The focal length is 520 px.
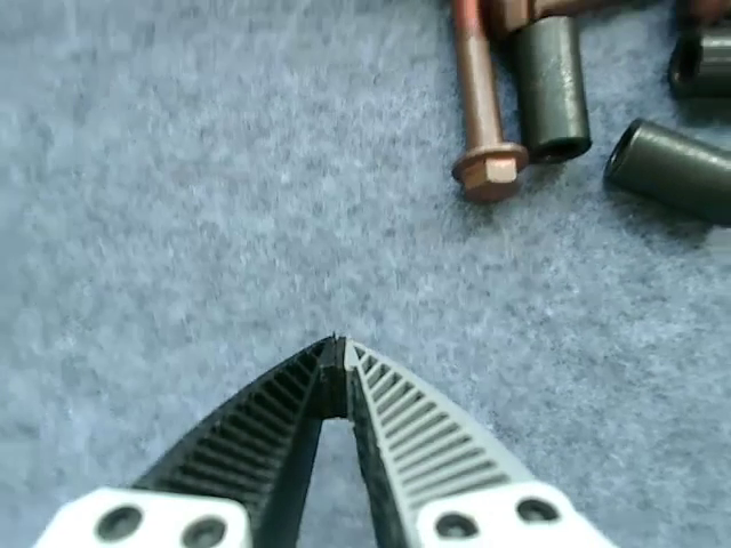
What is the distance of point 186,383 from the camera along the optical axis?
0.138 meters

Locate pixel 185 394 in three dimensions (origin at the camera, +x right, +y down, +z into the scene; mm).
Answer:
(-45, 34, 137)

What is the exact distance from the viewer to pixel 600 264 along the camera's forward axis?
5.30 inches

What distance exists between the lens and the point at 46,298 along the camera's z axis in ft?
0.478

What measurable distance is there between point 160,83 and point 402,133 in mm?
72

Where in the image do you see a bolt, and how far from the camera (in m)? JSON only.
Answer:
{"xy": [480, 103], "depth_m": 0.136}

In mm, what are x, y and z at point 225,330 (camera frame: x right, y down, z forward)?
(-35, 17, 140)

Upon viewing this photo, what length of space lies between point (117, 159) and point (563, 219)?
0.412ft

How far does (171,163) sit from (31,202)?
0.043 meters

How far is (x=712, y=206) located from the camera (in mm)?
125

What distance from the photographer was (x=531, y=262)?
0.136 m

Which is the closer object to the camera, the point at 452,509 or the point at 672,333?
the point at 452,509

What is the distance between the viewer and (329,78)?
148 millimetres

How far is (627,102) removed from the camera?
141mm

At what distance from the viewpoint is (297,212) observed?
0.469ft

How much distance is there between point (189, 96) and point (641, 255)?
0.131m

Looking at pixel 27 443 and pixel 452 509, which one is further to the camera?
pixel 27 443
